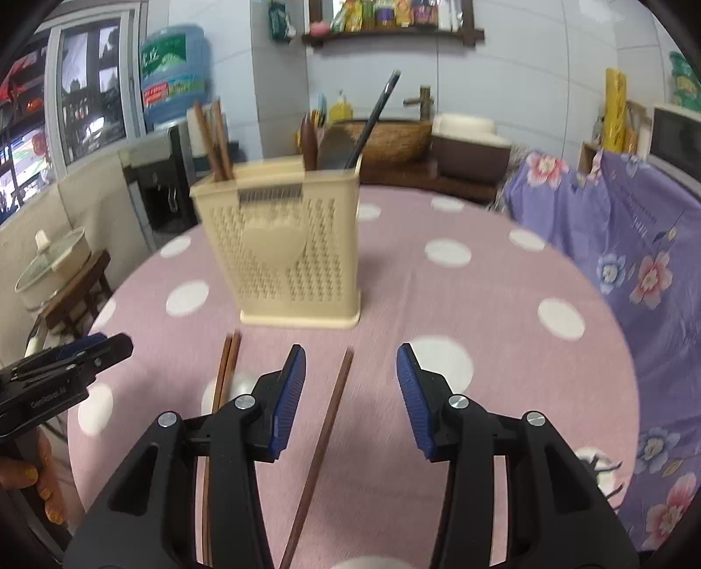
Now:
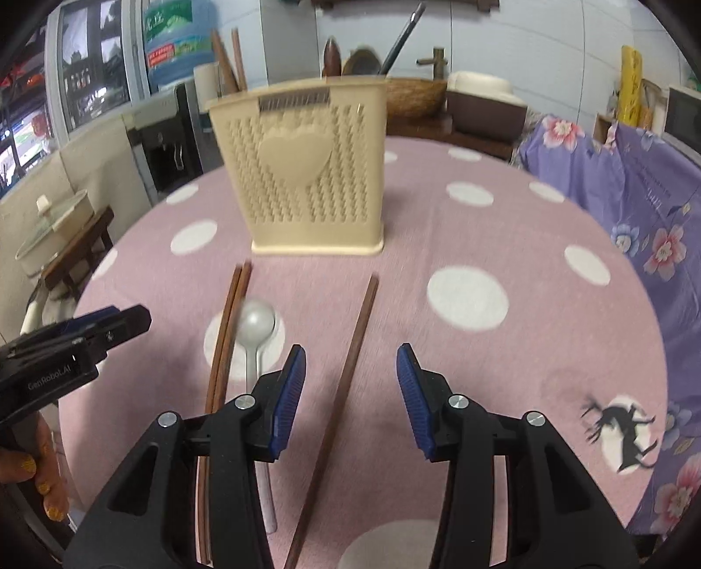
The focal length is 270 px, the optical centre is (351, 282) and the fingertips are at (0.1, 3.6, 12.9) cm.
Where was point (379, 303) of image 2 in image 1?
[353, 375]
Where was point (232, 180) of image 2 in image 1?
[218, 261]
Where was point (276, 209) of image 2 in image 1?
[260, 287]
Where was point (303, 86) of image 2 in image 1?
[277, 181]
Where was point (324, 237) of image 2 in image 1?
[305, 312]
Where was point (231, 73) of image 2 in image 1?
[214, 149]
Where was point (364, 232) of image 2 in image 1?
[340, 308]
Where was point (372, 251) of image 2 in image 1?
[349, 324]
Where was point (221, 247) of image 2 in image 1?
[213, 313]
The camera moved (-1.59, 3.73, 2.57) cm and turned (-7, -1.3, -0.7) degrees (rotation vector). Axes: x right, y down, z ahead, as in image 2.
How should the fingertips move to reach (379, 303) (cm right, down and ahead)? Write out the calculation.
Match in image 1: (353, 375)
Lens distortion: too large to triangulate
Depth by eye: about 20.7 cm
Right of the camera = (x - centre x) * depth / focal length = (379 - 351) * 20.7 / 270 = 2.1 cm
Down from the camera = (y - centre y) * depth / focal length = (303 - 282) * 20.7 / 270 = 1.6 cm
From the fingertips = (right, down, depth) - fingertips = (2.1, 1.6, 20.7) - (0.1, 3.6, 12.9) = (2.0, -2.0, 7.8) cm
Between the fingers? no
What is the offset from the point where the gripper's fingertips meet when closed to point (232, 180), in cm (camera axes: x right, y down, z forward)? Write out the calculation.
Match in image 1: (218, 261)
Lens distortion: too large to triangulate
Depth by eye: about 20.5 cm
Right of the camera: about -10.2 cm
Down from the camera: about -8.8 cm
From the fingertips = (right, down, depth) - fingertips = (-10.2, -8.8, 20.5) - (0.1, 3.6, 12.9) = (-10.3, -12.4, 7.6) cm
Between the fingers? no
